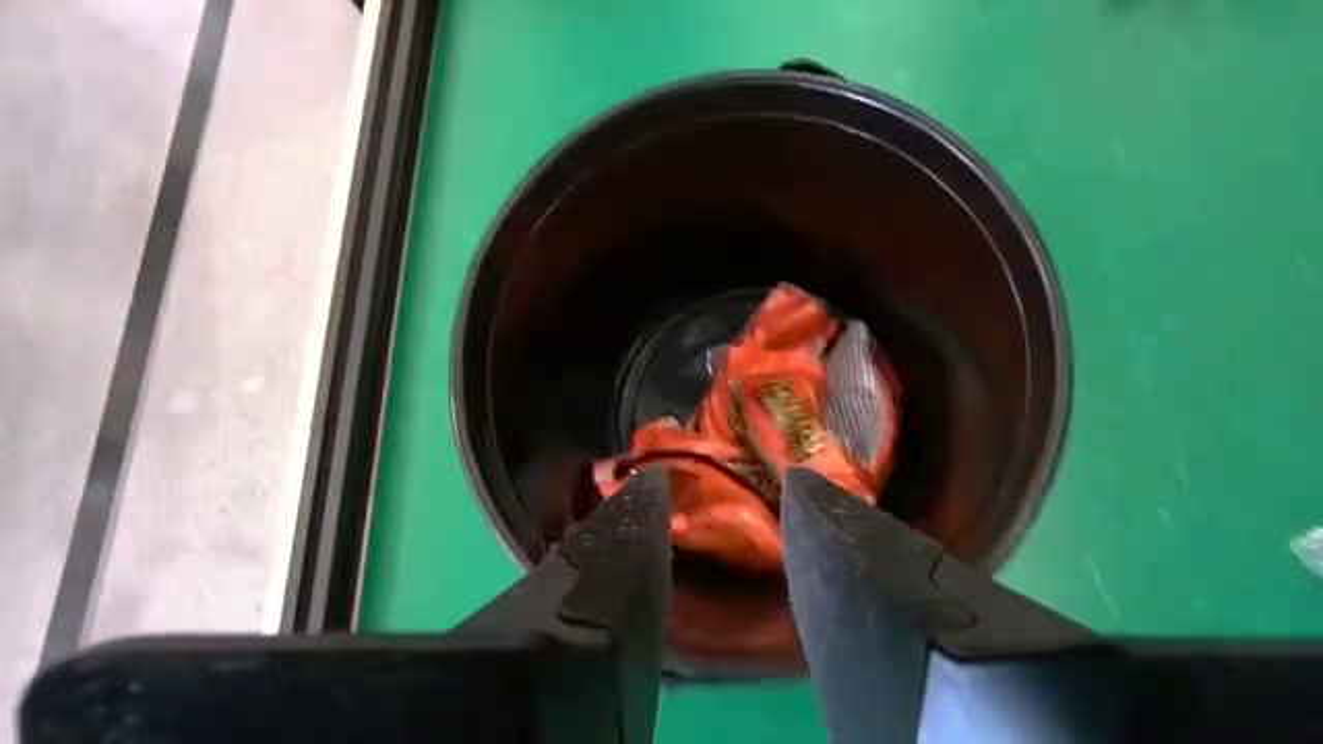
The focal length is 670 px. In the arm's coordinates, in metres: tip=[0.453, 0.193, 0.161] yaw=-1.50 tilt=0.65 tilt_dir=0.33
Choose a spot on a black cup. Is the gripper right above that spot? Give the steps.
Black cup: at (499, 249)
Where the gripper would land: (775, 536)
Gap right in the image ≈ -0.065 m
Gap up in the image ≈ 0.071 m
Image right, in the arm's axes = (cos(yaw), sin(yaw)) = (cos(-1.50), sin(-1.50)) = (0.071, -0.997)
Image up, in the arm's axes = (-sin(yaw), cos(yaw)) = (0.997, 0.071)
Move = gap right × image right + gap up × image up = -0.065 × (0.071, -0.997) + 0.071 × (0.997, 0.071) = (0.066, 0.070) m
Goal = tip + move = (0.453, 0.193) + (0.066, 0.070) = (0.519, 0.263) m
Length of the move = √(0.066² + 0.070²) = 0.096 m
Lined up (within 0.02 m)? 0.096 ≥ 0.02, so no
